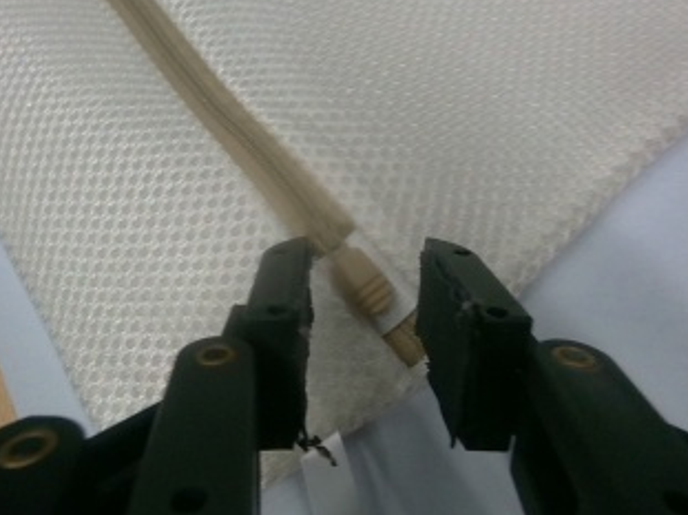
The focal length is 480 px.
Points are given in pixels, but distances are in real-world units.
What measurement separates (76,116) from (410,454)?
0.134 m

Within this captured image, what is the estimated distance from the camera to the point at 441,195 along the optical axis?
5.01 inches

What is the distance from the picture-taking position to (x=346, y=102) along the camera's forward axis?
14.2 cm

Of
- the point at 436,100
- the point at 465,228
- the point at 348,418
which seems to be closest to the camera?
the point at 348,418

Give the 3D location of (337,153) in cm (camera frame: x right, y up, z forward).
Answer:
(-0.2, 2.8, 13.1)

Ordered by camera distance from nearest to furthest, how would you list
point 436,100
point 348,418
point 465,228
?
point 348,418 < point 465,228 < point 436,100

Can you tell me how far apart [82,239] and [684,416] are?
162mm

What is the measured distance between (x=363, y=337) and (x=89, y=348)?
68 millimetres

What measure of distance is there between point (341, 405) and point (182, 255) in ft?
0.175

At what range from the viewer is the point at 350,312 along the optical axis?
4.41 inches

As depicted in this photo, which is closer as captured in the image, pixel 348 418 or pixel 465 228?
pixel 348 418

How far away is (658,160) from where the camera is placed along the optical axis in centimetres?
14.7

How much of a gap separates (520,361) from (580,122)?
0.102m

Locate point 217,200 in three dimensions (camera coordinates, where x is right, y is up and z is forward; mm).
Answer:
(-32, 15, 122)

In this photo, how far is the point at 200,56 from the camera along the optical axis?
14.8 cm

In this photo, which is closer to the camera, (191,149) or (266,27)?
(191,149)

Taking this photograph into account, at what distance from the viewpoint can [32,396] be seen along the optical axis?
0.116m

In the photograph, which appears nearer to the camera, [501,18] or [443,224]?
[443,224]

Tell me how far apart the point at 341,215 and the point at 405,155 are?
26 millimetres

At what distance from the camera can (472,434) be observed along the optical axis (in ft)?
0.254

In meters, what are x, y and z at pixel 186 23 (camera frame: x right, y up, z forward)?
(-0.052, 0.078, 0.156)

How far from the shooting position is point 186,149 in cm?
12.6

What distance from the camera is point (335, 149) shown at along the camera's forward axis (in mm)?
131
